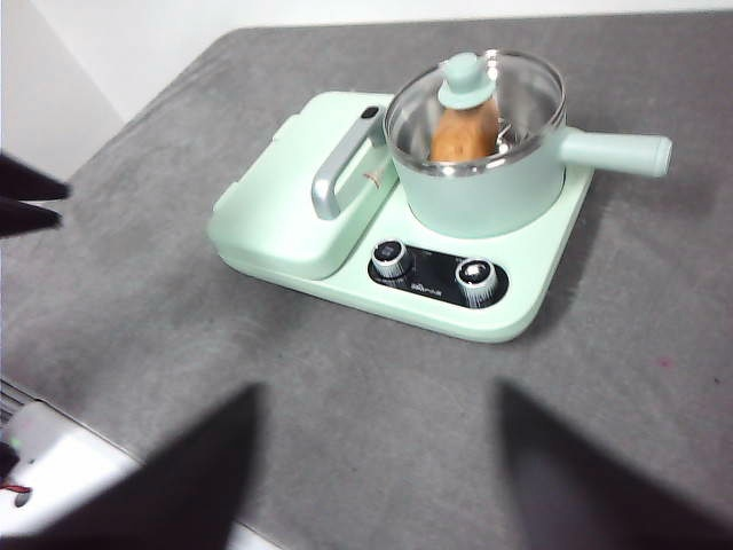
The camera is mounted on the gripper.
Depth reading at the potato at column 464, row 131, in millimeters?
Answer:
453
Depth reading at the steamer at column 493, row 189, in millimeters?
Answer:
432
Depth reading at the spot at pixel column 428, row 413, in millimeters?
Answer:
447
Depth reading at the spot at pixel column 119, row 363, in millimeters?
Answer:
584
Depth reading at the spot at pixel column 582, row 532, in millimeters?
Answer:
95
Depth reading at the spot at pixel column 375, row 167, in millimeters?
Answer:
534
